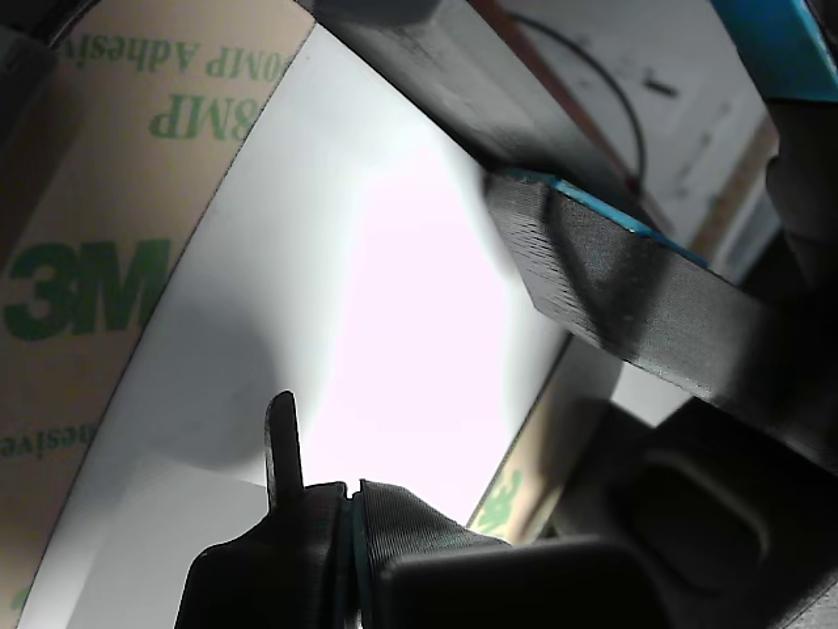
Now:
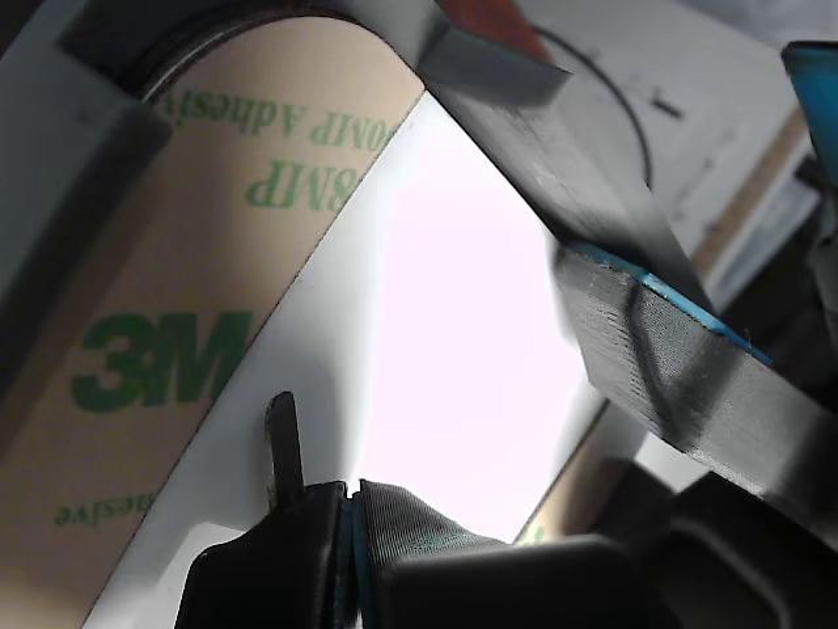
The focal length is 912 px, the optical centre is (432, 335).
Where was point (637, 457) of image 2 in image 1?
[613, 397]
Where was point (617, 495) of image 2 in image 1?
[595, 436]
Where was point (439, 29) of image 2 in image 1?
out of view
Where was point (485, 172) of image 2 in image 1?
[392, 99]
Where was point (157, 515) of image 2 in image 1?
[102, 448]
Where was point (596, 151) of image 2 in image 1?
[486, 60]
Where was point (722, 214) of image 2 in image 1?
[724, 187]
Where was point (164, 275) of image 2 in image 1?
[80, 206]
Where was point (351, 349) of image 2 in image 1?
[277, 277]
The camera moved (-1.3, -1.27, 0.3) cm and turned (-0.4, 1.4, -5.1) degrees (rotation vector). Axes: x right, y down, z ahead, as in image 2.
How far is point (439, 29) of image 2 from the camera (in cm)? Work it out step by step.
Match in image 1: out of view, so can't triangulate
Depth by eye ≈ 10.8 cm
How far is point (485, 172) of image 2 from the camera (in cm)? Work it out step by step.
Match in image 1: (392, 99)
Lens distortion: small
Without the rotation = (392, 99) rotated by (0.4, -1.4, 5.1) degrees = (391, 88)
Shift in x = 391 - 485 = -94 px
Pixels from centre = 391 - 432 = -41 px
Depth = (focal length · move right - pixels from centre · move ahead) / shift = (912 · (-1.3) - (-41) · 0.3) / (-94) = (-1185.6 - (-12.3)) / (-94) = -1173.3 / (-94) = 12.5 cm
